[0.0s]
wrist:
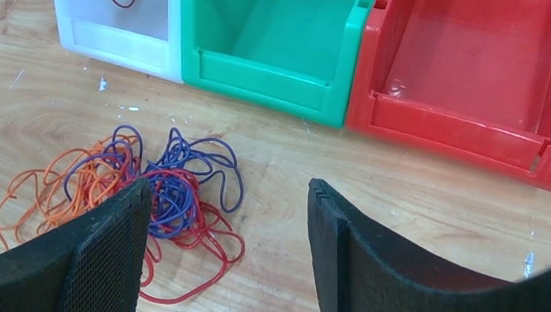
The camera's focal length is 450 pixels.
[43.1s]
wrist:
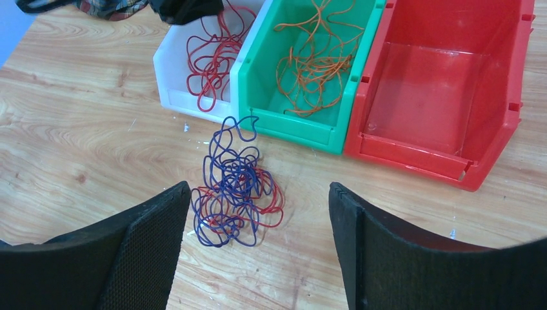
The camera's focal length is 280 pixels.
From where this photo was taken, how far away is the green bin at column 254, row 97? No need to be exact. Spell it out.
Thirty-one centimetres
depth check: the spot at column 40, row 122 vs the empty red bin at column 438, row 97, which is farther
The spot at column 40, row 122
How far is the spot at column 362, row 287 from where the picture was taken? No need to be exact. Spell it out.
Nine centimetres
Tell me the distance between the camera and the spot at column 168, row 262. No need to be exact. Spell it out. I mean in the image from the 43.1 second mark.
Twelve centimetres
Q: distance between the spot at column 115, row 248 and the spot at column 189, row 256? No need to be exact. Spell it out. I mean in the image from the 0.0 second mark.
Twenty centimetres
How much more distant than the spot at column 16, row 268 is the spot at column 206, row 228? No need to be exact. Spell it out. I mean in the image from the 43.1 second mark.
Twenty-seven centimetres
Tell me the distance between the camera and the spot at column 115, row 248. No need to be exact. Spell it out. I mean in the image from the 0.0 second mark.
Eleven centimetres
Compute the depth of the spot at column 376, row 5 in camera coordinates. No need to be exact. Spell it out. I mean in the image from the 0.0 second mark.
Twenty-five centimetres
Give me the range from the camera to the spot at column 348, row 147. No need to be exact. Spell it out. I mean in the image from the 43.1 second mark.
Twenty-eight centimetres
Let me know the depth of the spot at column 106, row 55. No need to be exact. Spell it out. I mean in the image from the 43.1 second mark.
Forty-eight centimetres
